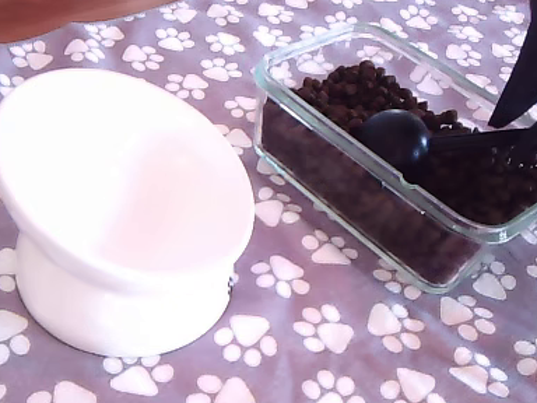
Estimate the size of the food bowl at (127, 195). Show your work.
Real size ≈ 14.9 cm
Edge pixels: (99, 70), (159, 353)
Size in pixels = √((159 − 99)² + (353 − 70)²) = 289 px
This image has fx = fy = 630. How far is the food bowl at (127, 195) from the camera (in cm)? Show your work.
Distance = focal length × real size ÷ size in pixels = 630 × 14.9 ÷ 289 = 32.5 cm
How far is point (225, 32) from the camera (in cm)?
53.0
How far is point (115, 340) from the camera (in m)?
0.31
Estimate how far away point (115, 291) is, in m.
0.27
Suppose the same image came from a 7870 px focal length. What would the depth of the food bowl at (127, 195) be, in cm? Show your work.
Distance = focal length × real size ÷ size in pixels = 7870 × 14.9 ÷ 289 = 405.8 cm
